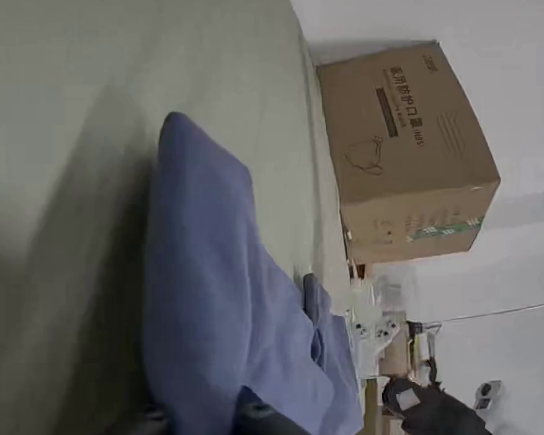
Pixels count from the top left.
Q1. Pixel (x=45, y=108) — depth? Round it.
A1. 9 centimetres.

Q2. What's the depth to pixel (x=398, y=195)? Round it.
A2. 98 centimetres.

Q3. Do you think pixel (x=69, y=142) or pixel (x=466, y=80) is closer to the camera?
A3. Pixel (x=69, y=142).

